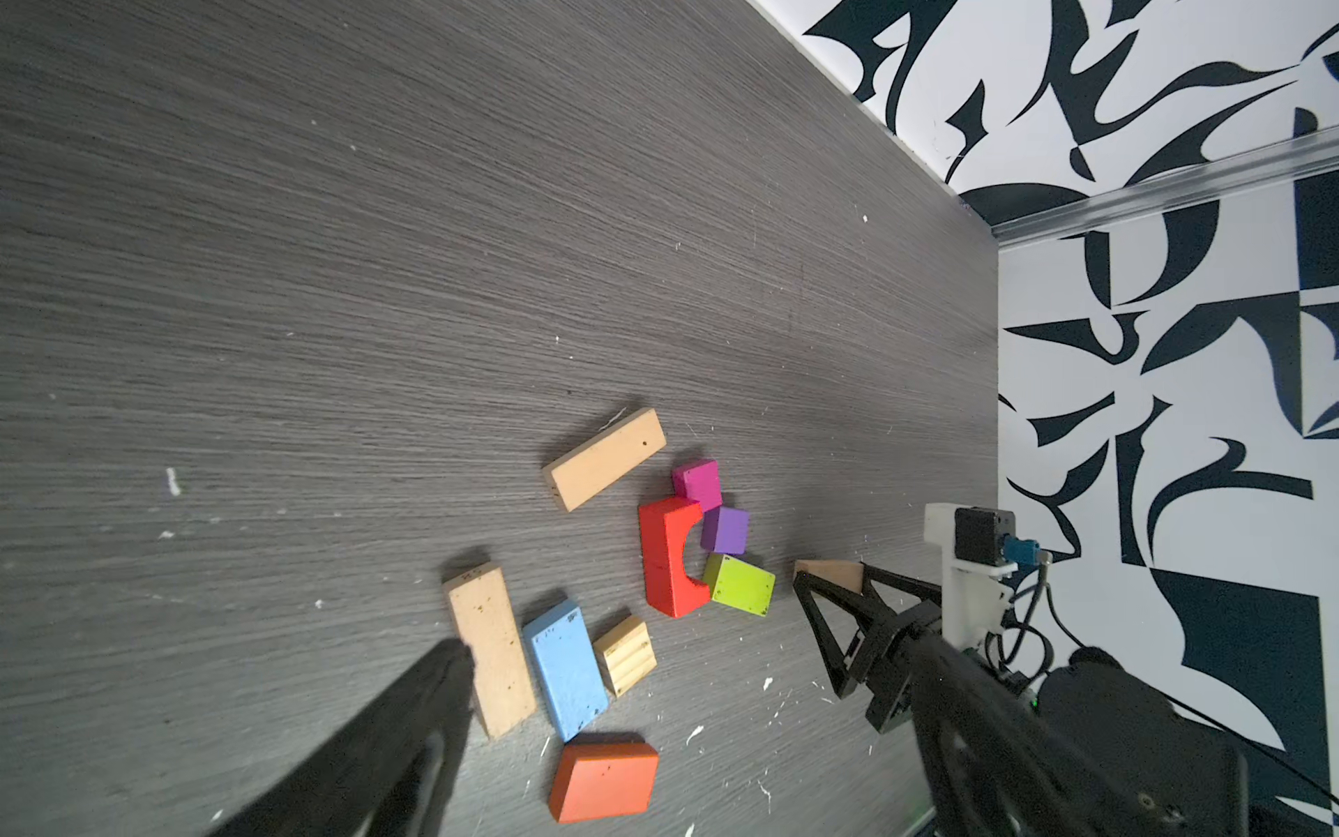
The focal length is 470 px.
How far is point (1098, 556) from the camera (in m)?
0.666
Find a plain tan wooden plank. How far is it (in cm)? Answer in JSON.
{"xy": [476, 591], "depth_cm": 22.6}
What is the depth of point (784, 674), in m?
0.385
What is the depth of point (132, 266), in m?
0.169
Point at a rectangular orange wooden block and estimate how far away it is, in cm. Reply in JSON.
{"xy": [607, 774], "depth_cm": 26.5}
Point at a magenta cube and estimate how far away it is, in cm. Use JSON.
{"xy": [699, 475], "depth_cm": 31.6}
